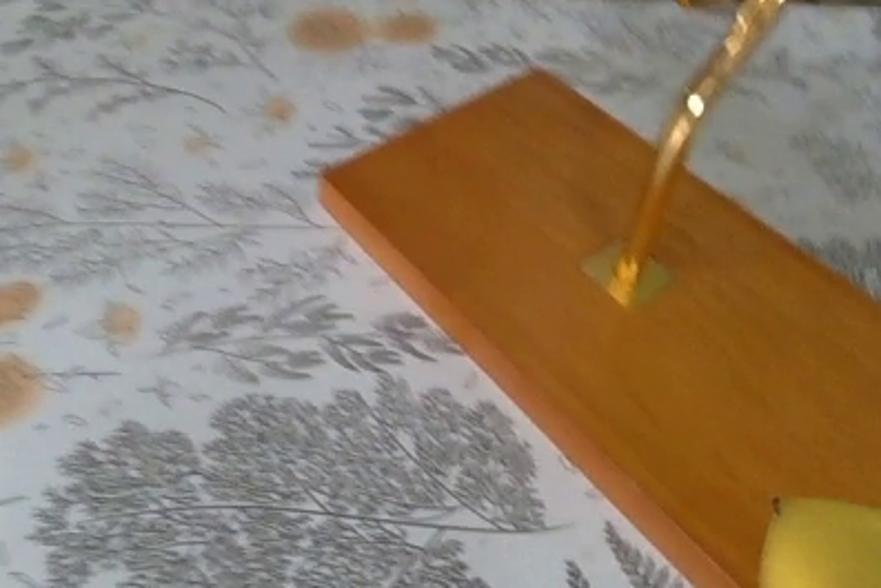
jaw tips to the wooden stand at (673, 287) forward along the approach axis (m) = 0.193
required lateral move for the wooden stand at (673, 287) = right
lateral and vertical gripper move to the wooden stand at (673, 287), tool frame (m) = right 0.122, down 0.077
